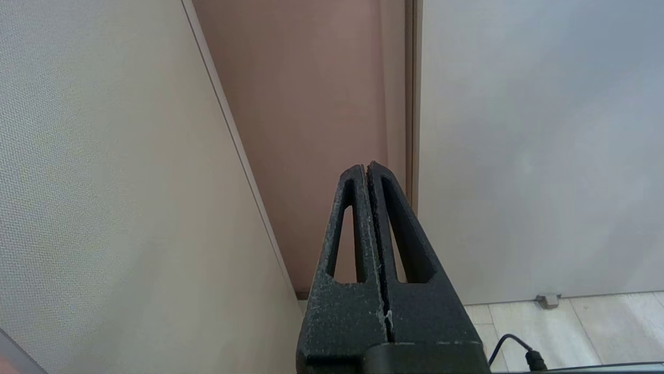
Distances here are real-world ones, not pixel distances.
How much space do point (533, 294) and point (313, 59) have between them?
80.1 centimetres

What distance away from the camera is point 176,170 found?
1.286 ft

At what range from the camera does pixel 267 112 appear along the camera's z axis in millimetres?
626

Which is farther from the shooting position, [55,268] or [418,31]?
[418,31]

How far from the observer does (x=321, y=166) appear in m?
0.700

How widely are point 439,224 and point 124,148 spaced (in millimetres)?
610

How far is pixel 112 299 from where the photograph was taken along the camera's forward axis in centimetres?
28.7

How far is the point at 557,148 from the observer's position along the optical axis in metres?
0.615

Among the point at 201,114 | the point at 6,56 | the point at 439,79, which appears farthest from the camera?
the point at 439,79

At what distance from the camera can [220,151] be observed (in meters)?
0.498

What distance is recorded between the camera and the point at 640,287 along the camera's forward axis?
82.5 cm

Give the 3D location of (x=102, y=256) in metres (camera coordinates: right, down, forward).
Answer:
(-0.186, 0.056, 0.281)

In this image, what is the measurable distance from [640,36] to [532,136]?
19.0cm

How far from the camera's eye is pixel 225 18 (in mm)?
524

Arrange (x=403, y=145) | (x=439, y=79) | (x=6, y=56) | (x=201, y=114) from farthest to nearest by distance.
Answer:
(x=403, y=145) → (x=439, y=79) → (x=201, y=114) → (x=6, y=56)

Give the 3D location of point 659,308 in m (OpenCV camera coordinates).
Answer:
(0.736, 0.273, 0.767)

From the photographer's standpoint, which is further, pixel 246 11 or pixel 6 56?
pixel 246 11

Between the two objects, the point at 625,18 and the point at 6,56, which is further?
the point at 625,18

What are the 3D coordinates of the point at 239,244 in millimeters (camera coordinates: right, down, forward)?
(-140, 87, 525)

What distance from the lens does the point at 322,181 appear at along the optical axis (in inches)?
28.54

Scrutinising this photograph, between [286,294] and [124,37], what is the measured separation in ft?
1.749

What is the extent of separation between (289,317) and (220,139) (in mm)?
410

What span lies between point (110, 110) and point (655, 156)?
2.690ft
